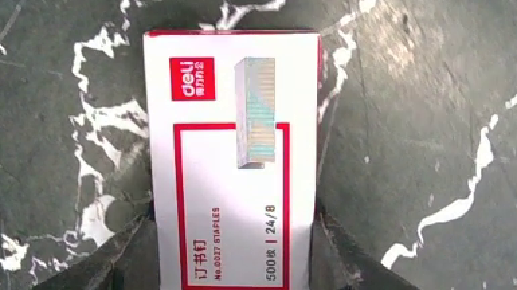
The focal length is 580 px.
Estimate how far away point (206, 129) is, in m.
0.135
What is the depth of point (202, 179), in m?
0.138
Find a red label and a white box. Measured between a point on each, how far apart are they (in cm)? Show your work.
Red label: pixel (194, 71), depth ≈ 13.1 cm
White box: pixel (232, 207), depth ≈ 13.9 cm
Difference in the image plane ≈ 3.2 cm
Depth difference = 13.9 − 13.1 = 0.8 cm
Distance = √(difference in the image plane² + depth difference²) = √(3.2² + 0.8²) = 3.3 cm
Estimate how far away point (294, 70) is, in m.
0.131
